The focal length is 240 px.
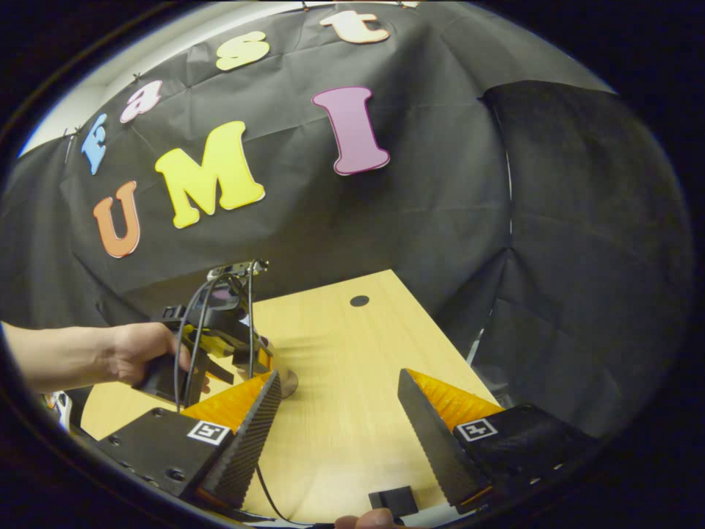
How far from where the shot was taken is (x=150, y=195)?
501 millimetres

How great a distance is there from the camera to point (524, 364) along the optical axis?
65.1cm

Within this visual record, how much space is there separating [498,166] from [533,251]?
1.010ft

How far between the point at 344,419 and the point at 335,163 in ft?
2.048

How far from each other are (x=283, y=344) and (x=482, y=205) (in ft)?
2.276

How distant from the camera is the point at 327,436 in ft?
0.893

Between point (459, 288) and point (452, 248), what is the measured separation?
0.168m

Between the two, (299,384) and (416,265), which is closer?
(299,384)

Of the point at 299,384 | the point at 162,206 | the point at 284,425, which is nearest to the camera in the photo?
the point at 284,425

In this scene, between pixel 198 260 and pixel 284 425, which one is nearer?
pixel 284 425

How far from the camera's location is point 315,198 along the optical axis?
58.2 centimetres

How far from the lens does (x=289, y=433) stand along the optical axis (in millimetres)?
280

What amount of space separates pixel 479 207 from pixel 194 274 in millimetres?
917

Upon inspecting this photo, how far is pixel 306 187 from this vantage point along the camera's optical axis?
1.856 feet

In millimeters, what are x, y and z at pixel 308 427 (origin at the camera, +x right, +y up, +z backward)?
(-68, -304, -291)

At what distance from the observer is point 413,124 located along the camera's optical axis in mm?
508

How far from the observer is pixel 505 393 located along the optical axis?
28.96 inches

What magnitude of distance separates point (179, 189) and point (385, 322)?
0.707 m

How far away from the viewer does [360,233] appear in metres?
0.640

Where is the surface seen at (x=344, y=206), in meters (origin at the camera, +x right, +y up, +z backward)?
(-0.021, 0.175, -0.601)

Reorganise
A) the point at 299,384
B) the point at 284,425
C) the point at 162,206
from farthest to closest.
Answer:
the point at 162,206 → the point at 299,384 → the point at 284,425

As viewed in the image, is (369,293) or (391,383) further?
(369,293)

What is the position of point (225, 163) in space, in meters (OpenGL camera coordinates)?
(-0.336, 0.313, -0.510)
